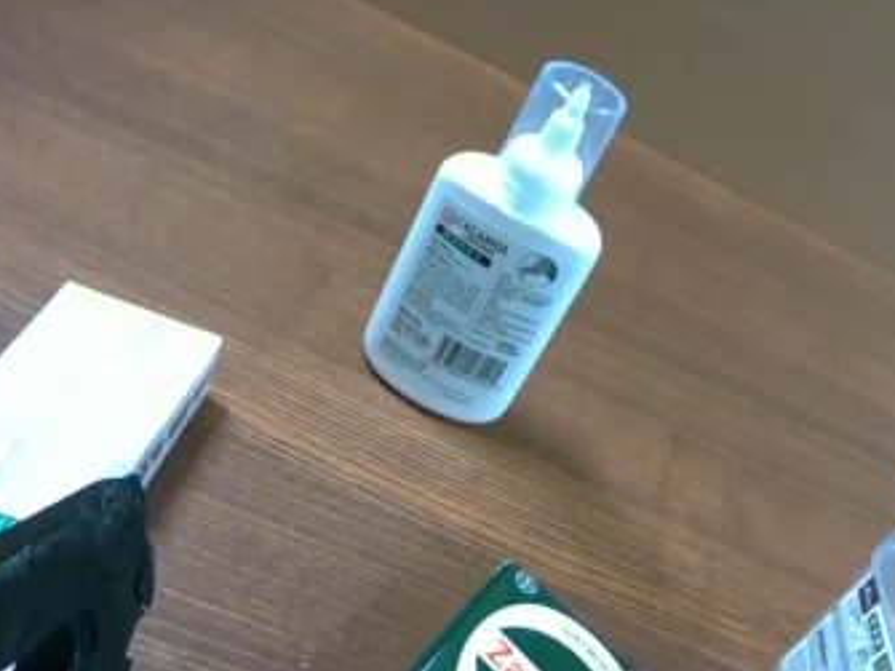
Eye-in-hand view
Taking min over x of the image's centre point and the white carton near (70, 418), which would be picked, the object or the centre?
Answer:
the object
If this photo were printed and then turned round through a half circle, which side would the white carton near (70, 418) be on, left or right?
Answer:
right
